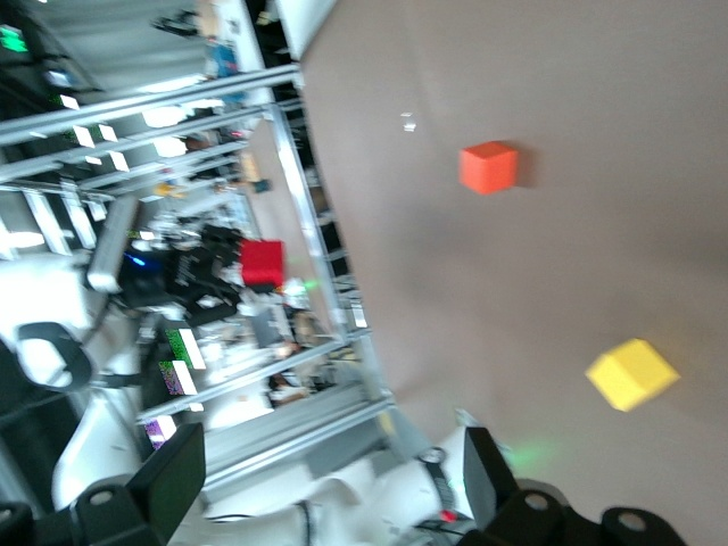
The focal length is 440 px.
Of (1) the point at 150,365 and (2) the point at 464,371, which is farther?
(2) the point at 464,371

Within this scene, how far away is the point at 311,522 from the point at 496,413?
419mm

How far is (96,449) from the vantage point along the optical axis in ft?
1.73

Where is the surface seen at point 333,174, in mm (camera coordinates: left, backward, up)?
(101, -1338, 304)

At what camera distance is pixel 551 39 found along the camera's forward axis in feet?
1.47

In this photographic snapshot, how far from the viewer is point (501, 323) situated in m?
0.73

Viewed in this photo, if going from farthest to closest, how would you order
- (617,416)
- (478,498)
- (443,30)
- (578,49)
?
(443,30) > (617,416) > (578,49) > (478,498)

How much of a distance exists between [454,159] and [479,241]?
0.444 ft

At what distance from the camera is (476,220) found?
2.276 feet

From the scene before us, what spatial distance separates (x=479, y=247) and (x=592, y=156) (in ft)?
0.91

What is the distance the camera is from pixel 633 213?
430 mm

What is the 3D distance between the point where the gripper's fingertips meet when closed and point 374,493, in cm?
80.1

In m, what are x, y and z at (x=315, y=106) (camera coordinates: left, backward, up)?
(0.148, -1.264, 0.485)

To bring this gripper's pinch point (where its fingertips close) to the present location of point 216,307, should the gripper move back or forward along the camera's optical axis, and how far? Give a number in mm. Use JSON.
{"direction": "forward", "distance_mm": 271}

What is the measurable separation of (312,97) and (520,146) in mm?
879

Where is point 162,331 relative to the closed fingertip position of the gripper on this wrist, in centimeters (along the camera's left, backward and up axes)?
(20.6, -30.1, 0.0)

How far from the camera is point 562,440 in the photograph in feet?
2.21

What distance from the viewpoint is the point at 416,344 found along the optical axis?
3.789ft

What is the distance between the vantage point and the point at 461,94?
24.42 inches

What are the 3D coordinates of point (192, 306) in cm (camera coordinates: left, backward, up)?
(17.0, -42.8, -3.1)

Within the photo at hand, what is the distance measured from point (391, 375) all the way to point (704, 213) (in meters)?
1.22

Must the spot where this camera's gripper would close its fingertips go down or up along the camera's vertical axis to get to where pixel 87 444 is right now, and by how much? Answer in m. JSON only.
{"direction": "down", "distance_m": 0.147}

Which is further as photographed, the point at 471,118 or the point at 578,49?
the point at 471,118

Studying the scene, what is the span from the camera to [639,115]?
1.277ft

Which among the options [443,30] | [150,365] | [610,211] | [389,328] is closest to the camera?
[610,211]

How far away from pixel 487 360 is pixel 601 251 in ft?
1.25

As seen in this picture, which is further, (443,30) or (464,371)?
(464,371)
